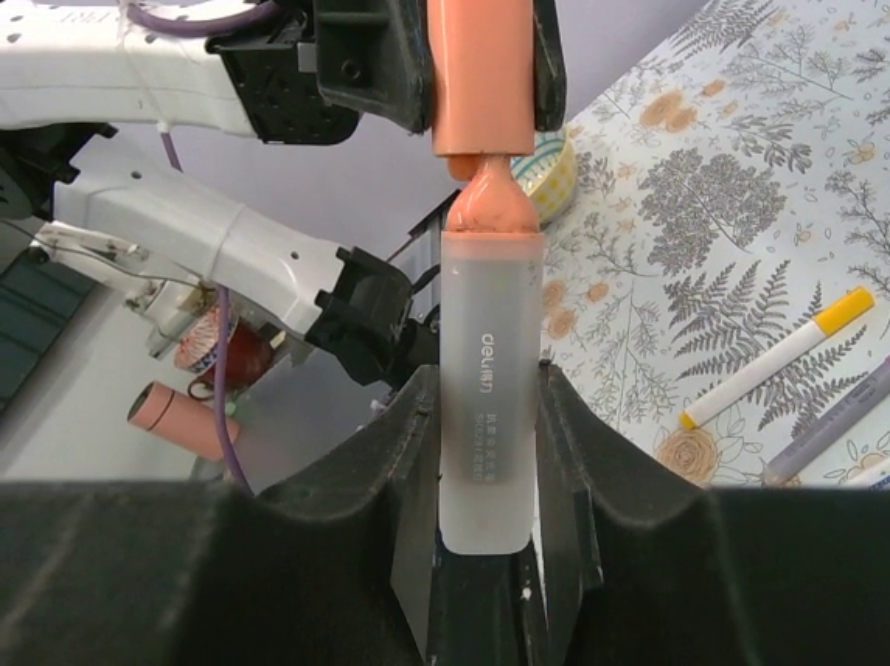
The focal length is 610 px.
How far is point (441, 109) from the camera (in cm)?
13.0
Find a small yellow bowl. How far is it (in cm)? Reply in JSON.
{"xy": [553, 199], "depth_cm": 56.6}
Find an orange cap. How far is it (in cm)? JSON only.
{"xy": [482, 36], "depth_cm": 12.7}
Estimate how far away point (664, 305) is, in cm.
43.2
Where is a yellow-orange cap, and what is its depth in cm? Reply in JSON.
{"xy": [855, 305], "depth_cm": 32.3}
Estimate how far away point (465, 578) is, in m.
0.416
